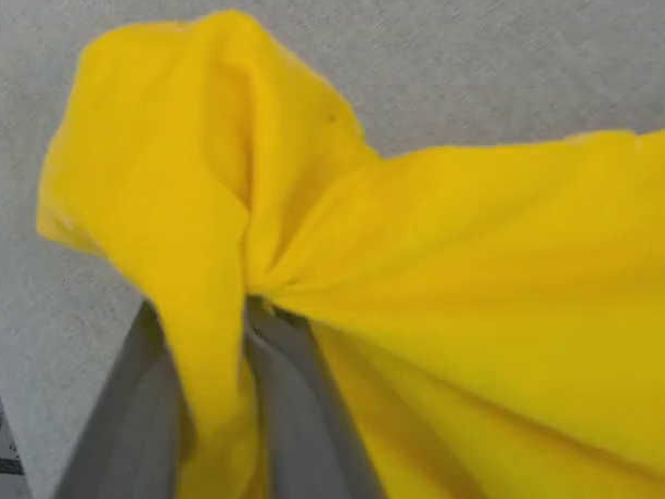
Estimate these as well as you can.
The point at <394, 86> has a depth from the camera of 7.6 in.
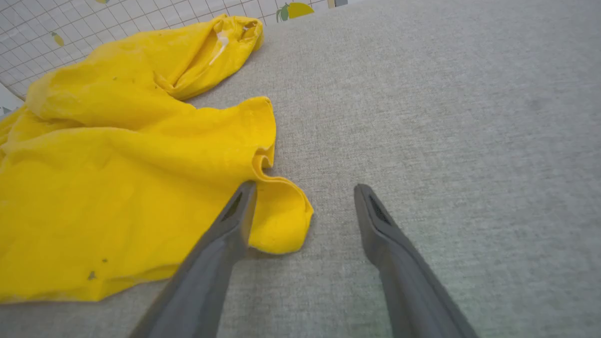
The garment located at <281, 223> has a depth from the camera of 4.0 in.
